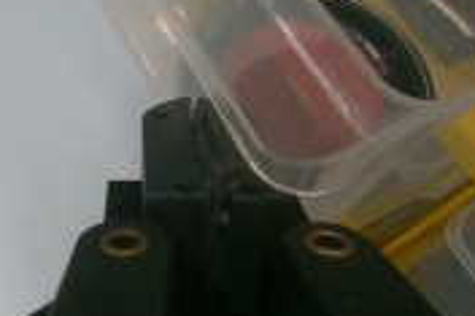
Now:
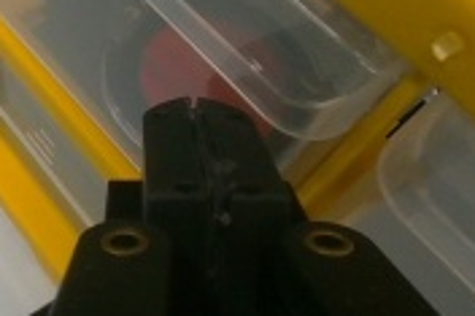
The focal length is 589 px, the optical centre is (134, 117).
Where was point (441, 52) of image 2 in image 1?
moved
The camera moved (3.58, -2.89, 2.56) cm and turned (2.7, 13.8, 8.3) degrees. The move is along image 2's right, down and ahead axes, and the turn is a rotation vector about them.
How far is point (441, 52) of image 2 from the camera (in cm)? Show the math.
Match in image 1: it moved, so can't triangulate
Estimated depth: about 6.1 cm
